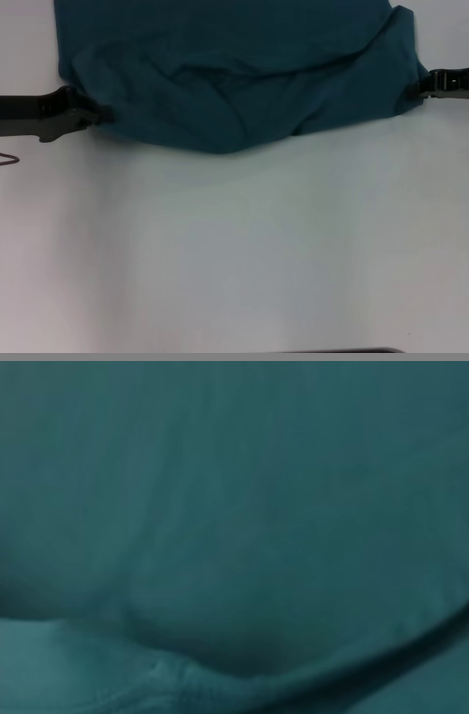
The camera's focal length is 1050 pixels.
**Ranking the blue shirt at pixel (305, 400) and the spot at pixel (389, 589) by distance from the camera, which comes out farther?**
The blue shirt at pixel (305, 400) lies farther out.

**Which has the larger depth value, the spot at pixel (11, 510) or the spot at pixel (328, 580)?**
The spot at pixel (11, 510) is further.

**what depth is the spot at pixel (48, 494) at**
I'd estimate 14.8 inches.

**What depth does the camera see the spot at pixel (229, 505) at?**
12.9 inches or so.

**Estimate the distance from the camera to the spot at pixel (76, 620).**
It's 12.9 inches away.

